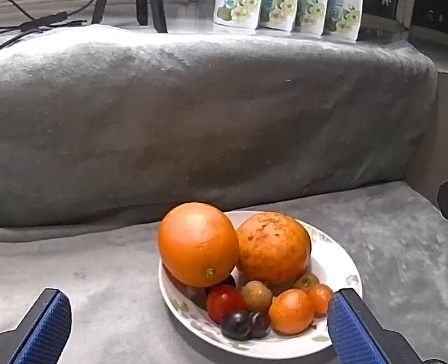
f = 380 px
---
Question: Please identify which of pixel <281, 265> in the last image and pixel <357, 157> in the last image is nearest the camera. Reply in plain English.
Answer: Pixel <281, 265> in the last image is closer.

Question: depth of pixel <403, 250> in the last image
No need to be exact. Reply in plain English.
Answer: 41 centimetres from the camera.

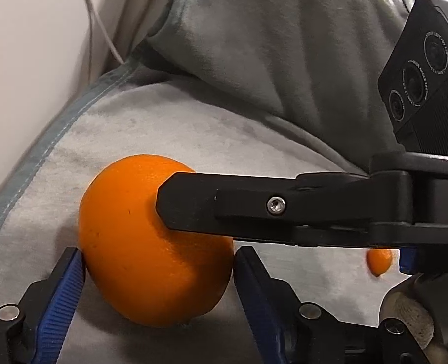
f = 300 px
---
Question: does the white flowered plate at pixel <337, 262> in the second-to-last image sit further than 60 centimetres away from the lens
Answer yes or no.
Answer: No

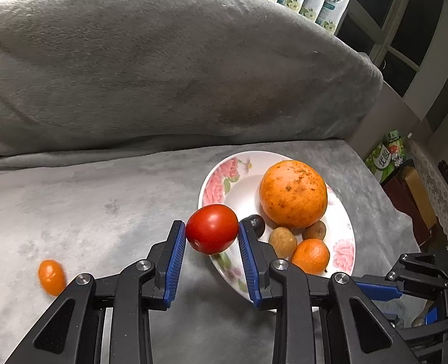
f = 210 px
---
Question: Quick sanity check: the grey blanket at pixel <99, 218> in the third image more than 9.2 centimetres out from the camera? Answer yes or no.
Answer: Yes

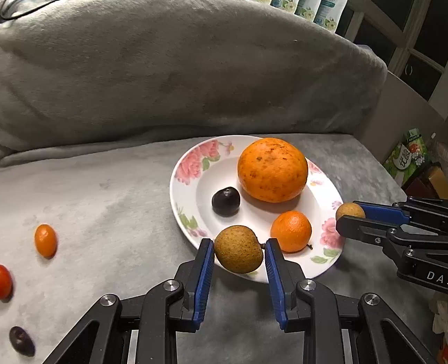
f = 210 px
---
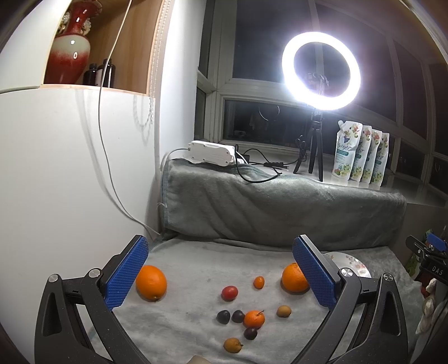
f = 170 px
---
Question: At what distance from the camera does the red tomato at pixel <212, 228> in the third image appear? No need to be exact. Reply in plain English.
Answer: Roughly 11 centimetres.

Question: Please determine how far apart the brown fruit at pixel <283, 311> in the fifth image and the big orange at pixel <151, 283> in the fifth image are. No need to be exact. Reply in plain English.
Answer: About 25 centimetres apart.

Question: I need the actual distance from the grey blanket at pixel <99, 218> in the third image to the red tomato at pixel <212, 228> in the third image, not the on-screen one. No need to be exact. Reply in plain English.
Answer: I get 12 centimetres.

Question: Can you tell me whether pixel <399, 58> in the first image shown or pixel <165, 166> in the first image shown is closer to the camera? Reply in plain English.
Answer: Pixel <165, 166> in the first image shown is closer.

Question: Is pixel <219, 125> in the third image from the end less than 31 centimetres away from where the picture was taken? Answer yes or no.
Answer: Yes

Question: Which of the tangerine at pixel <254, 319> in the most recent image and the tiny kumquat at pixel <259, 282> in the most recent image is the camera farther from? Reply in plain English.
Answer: I'd go with the tiny kumquat.

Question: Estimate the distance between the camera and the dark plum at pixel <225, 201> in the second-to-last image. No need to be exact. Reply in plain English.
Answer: That's 19 centimetres.

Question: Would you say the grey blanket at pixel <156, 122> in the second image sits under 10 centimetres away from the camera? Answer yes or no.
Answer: No

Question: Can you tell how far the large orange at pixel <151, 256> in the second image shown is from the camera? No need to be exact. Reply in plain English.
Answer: It's roughly 10 centimetres from the lens.

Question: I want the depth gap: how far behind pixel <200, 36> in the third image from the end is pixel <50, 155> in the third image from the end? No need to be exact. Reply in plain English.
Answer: Just about 3 centimetres.

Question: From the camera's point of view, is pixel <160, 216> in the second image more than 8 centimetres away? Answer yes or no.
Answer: Yes

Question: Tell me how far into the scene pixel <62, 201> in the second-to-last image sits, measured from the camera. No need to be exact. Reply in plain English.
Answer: I'd estimate 18 centimetres.

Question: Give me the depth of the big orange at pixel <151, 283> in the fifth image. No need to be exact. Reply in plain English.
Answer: Roughly 26 centimetres from the viewpoint.

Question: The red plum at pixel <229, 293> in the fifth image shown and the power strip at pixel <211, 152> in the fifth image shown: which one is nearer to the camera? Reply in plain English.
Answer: The red plum is closest.

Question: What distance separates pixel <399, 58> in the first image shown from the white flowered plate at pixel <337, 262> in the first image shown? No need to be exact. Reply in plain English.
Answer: About 30 centimetres.

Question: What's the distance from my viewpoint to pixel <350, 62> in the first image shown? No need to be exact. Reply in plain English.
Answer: Its depth is about 42 centimetres.

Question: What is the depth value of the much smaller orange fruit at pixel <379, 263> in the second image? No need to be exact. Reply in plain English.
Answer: It's roughly 24 centimetres from the lens.

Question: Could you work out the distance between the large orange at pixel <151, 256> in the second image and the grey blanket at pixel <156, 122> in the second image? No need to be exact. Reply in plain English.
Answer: Looks like 16 centimetres.

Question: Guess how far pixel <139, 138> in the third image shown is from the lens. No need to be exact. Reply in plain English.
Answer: 21 centimetres.

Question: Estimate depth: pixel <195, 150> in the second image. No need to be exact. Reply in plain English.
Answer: Roughly 24 centimetres.

